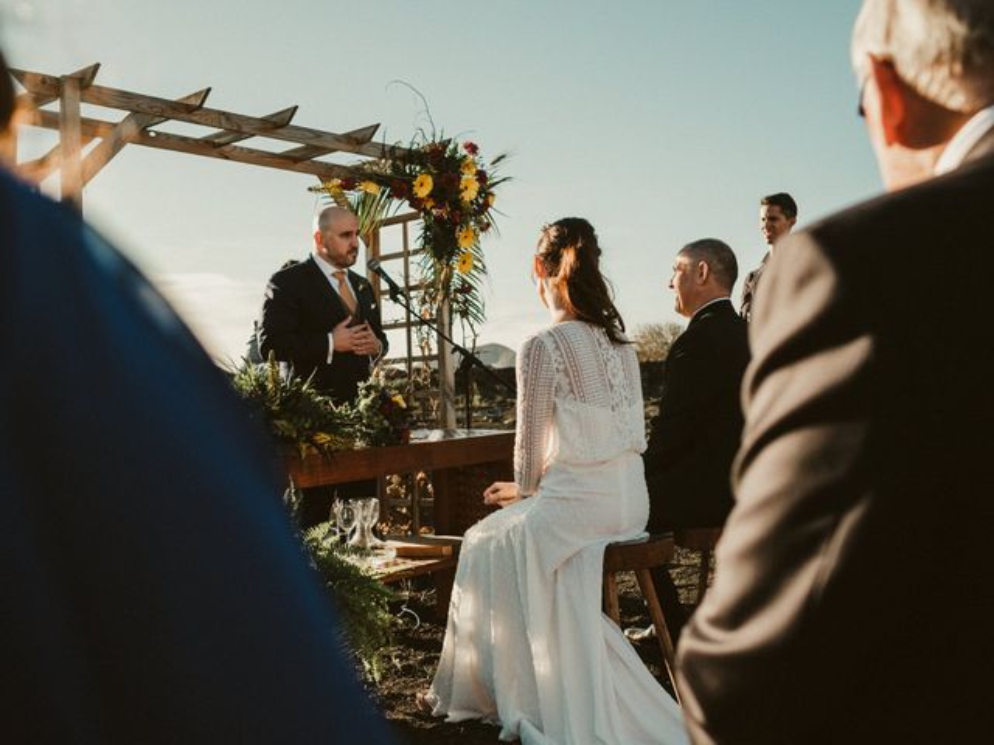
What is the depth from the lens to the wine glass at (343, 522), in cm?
486.7
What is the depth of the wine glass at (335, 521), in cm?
482.8
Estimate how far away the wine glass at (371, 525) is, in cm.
490.6
